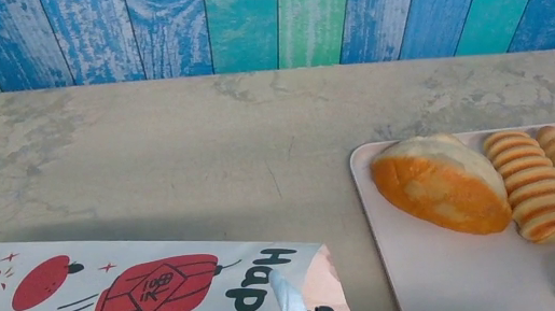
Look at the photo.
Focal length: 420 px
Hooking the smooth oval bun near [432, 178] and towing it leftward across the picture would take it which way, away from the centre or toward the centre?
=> toward the centre
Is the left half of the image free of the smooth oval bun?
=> yes
